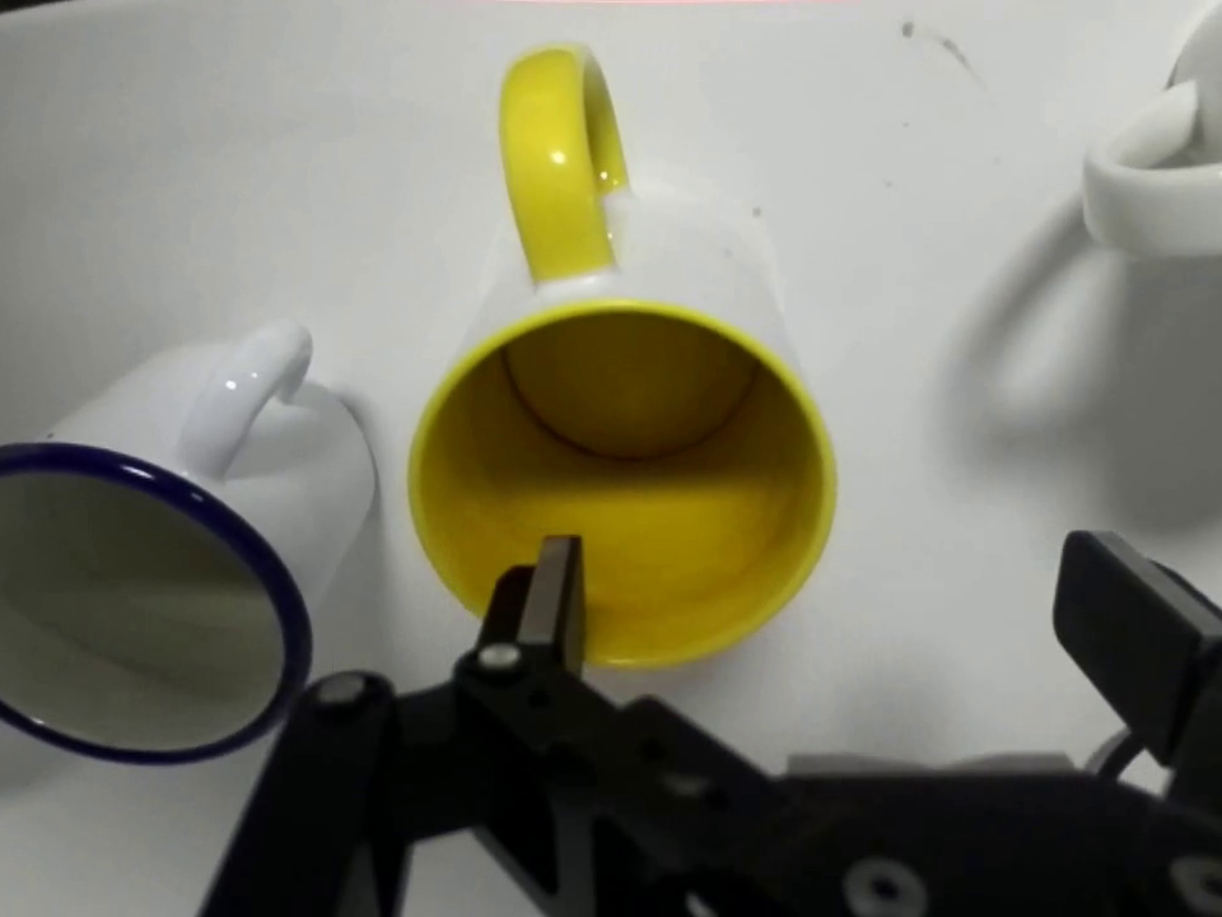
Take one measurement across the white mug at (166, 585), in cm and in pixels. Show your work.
Actual size: about 8.8 cm
Endpoints: (75, 413), (249, 742)
Size in pixels = sqrt((249 - 75)^2 + (742 - 413)^2) = 372 px
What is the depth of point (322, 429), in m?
0.240
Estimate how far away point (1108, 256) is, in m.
0.240
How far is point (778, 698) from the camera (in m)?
0.319
